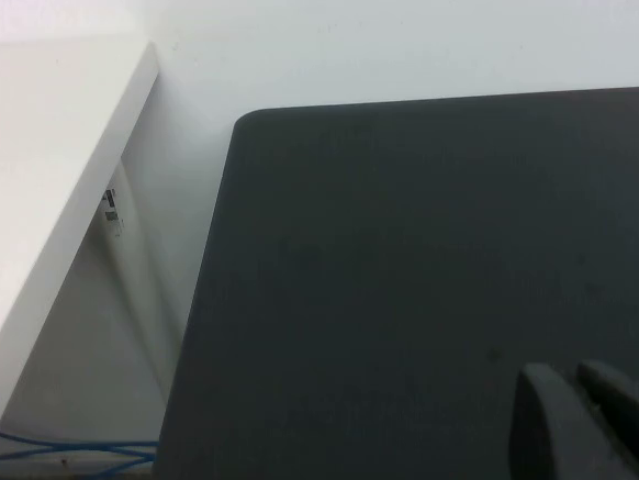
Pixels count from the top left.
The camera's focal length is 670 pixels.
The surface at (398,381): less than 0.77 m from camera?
Yes
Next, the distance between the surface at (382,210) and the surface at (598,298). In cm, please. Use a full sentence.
Taking depth into account, the surface at (382,210) and the surface at (598,298) are 16.7 cm apart.
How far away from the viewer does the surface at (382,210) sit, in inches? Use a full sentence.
The surface at (382,210) lies at roughly 20.5 in from the camera.
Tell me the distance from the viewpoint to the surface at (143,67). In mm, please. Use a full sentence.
The estimated depth of the surface at (143,67) from the camera is 608 mm.
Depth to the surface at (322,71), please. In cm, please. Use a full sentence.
From the lens, the surface at (322,71) is about 63.6 cm away.
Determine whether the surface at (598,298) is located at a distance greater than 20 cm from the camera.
Yes
